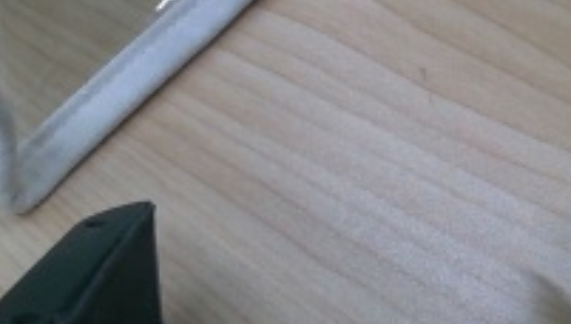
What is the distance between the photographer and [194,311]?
108mm

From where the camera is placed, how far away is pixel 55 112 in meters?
0.131

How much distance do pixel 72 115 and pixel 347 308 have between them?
0.067 m

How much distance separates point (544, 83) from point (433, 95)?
2.5 centimetres

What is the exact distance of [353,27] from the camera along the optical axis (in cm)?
14.3

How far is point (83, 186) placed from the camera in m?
0.122

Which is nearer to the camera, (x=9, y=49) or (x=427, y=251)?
(x=427, y=251)

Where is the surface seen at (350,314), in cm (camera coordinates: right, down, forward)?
(1.2, 2.7, 10.7)

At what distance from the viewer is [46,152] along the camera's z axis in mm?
124

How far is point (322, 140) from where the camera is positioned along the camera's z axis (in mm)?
126

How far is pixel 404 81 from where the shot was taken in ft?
0.440

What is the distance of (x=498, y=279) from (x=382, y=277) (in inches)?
0.83

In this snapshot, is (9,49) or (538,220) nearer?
(538,220)

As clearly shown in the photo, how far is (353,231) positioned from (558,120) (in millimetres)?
51

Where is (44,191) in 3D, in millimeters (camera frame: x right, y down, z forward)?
(-46, 6, 120)

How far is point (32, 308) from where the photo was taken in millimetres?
63

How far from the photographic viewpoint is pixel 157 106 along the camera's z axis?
0.132 meters

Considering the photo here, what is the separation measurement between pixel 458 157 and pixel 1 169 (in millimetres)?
90

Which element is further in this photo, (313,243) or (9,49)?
(9,49)

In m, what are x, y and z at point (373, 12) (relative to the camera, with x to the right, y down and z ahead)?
(0.021, -0.035, 0.145)
